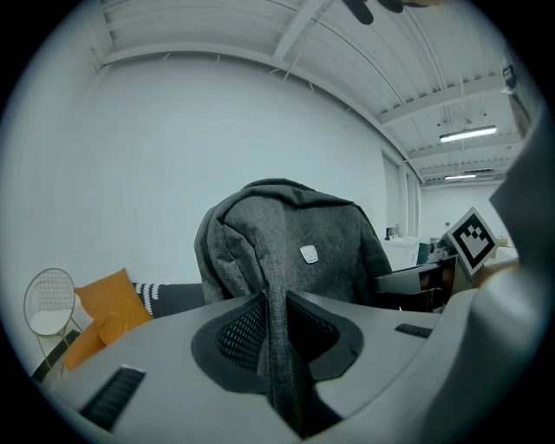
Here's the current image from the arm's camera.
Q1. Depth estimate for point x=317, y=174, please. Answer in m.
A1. 1.175 meters

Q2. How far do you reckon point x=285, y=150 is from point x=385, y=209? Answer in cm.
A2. 190.8 centimeters

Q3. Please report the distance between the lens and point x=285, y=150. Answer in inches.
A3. 40.7 inches

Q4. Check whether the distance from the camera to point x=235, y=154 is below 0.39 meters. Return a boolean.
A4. false

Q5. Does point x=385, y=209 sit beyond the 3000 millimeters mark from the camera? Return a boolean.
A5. false

